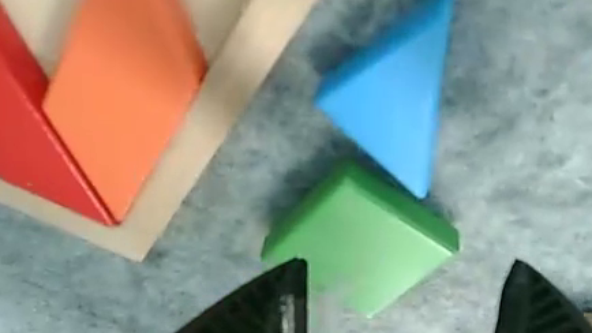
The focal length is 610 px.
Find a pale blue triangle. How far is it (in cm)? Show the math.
Position in the image: (379, 96)
Endpoints: (325, 77), (440, 92)
Size in pixels = √((440 − 325)² + (92 − 77)²) = 116 px
Real size ≈ 2.3 cm
Depth = focal length × real size ÷ size in pixels = 610 × 2.3 ÷ 116 = 12.1 cm
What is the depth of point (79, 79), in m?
0.121
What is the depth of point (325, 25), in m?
0.120
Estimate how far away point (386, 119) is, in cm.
12.2
